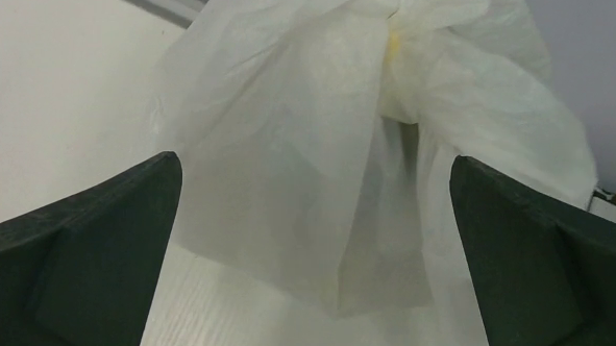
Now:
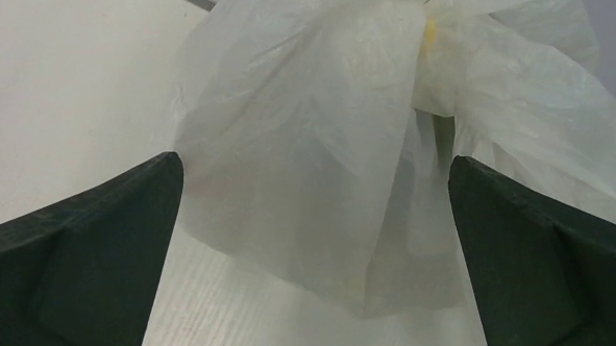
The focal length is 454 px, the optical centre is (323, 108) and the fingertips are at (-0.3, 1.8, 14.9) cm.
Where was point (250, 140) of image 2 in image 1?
[226, 144]
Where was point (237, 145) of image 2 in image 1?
[214, 150]
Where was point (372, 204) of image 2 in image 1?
[341, 203]
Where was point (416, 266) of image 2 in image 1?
[386, 265]
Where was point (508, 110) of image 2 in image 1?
[465, 116]
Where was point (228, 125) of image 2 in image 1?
[205, 131]
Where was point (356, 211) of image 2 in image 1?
[329, 212]
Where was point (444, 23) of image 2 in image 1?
[406, 36]
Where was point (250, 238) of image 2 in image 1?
[230, 240]
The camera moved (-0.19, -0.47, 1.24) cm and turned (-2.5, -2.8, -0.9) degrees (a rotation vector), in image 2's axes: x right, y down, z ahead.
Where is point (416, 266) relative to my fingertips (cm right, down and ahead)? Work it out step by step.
Same point in image 1: (386, 265)
Lens distortion: small
Corrected for the turn = (386, 265) rotated by (2.5, 2.8, 0.9) degrees = (405, 245)
Parallax in y = 245 - 266 = -21 px
Pixels from centre = 245 - 108 = 137 px
Depth = (focal length * move down - pixels from centre * move ahead) / parallax = (454 * (-0.47) - 137 * 1.24) / (-21) = (-213.38 - 169.88) / (-21) = -383.26 / (-21) = 18.3 cm
Right of the camera = (x - centre x) * depth / focal length = (416 - 323) * 18.3 / 454 = 3.7 cm
Down from the camera = (y - centre y) * depth / focal length = (266 - 108) * 18.3 / 454 = 6.4 cm
From the fingertips = (right, down, depth) - fingertips = (3.7, 6.4, 18.3) - (-0.3, 1.8, 14.9) = (4.0, 4.6, 3.4) cm
Would closing now pinch that exact spot? no
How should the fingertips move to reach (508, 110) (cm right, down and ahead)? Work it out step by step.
Same point in image 1: (465, 116)
Lens distortion: small
Corrected for the turn = (465, 116) rotated by (2.5, 2.8, 0.9) degrees = (490, 99)
Parallax in x = 490 - 508 = -18 px
Pixels from centre = 490 - 323 = 167 px
Depth = (focal length * move right - pixels from centre * move ahead) / parallax = (454 * (-0.19) - 167 * 1.24) / (-18) = (-86.26 - 207.08) / (-18) = -293.34 / (-18) = 16.3 cm
Right of the camera = (x - centre x) * depth / focal length = (508 - 323) * 16.3 / 454 = 6.6 cm
Down from the camera = (y - centre y) * depth / focal length = (110 - 108) * 16.3 / 454 = 0.1 cm
From the fingertips = (right, down, depth) - fingertips = (6.6, 0.1, 16.3) - (-0.3, 1.8, 14.9) = (6.9, -1.7, 1.4) cm
Would closing now pinch that exact spot? no
